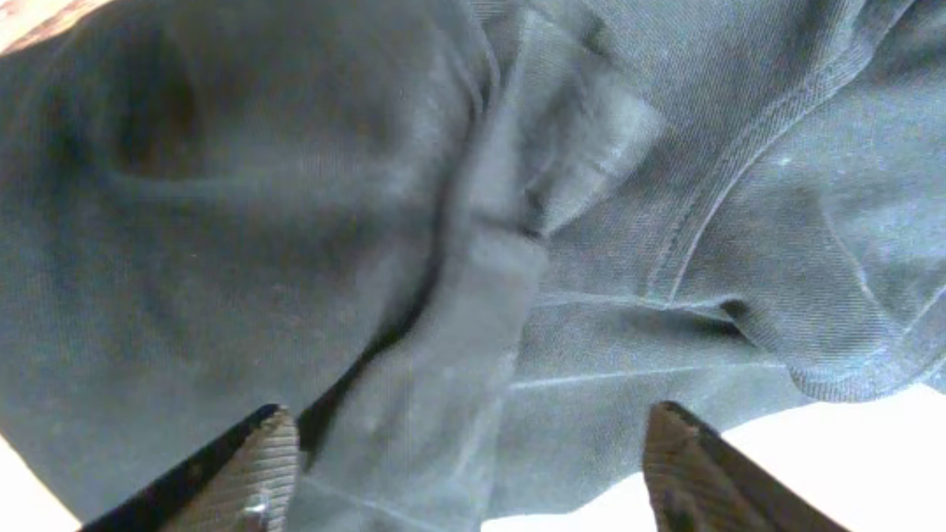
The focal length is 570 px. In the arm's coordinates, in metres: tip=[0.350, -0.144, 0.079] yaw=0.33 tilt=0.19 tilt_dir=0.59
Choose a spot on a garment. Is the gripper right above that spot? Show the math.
Garment: at (439, 181)
Spot straight below the gripper: (420, 253)
Gap right in the picture ≈ 0.006 m
Gap up in the picture ≈ 0.019 m
Picture right, in the arm's axes = (cos(yaw), sin(yaw)) = (cos(0.33), sin(0.33)) = (0.946, 0.324)
Picture up, in the arm's axes = (-sin(yaw), cos(yaw)) = (-0.324, 0.946)
Move = gap right × picture right + gap up × picture up = 0.006 × (0.946, 0.324) + 0.019 × (-0.324, 0.946) = (0.000, 0.020) m
Goal = tip + move = (0.350, -0.144) + (0.000, 0.020) = (0.350, -0.124) m
Distance to move = √(0.000² + 0.020²) = 0.02000 m
Lined up (within 0.02 m)? 0.02000 ≥ 0.02, so no
